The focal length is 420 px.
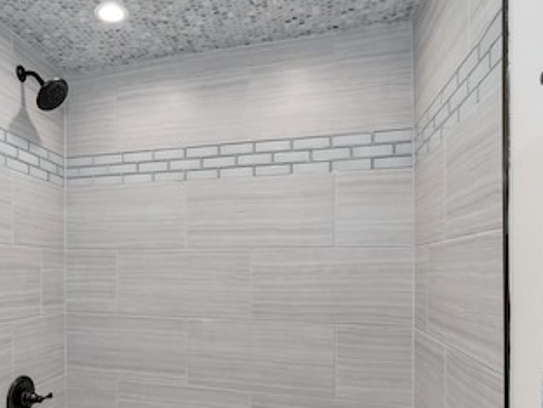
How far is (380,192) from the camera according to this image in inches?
69.2

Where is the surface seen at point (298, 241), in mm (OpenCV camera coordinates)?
(83, 158, 1746)

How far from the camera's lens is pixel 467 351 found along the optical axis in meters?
1.16

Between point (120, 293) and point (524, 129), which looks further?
point (120, 293)

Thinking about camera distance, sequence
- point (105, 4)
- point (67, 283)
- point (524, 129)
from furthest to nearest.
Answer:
point (67, 283) → point (105, 4) → point (524, 129)

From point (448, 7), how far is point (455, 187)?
523 millimetres

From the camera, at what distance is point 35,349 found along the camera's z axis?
148 cm

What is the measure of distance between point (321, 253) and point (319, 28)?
0.87 metres

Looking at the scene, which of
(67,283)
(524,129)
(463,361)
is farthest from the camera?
(67,283)

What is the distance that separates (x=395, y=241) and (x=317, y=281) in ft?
1.03

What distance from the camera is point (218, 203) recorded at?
1783 millimetres

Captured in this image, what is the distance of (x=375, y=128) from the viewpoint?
5.90ft

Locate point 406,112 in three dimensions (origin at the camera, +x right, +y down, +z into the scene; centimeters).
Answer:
(46, -32, 180)

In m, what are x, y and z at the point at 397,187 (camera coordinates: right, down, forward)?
(0.43, -0.05, 1.76)

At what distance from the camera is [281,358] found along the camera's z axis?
5.53 ft

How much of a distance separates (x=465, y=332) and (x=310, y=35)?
4.09ft

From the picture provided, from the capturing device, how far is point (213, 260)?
1.75m

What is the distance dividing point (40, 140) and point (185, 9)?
2.58 feet

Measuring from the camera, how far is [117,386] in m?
1.68

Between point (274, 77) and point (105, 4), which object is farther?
point (274, 77)

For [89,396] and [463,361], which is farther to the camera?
[89,396]

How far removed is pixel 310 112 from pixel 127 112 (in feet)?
2.59

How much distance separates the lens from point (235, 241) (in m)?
1.76
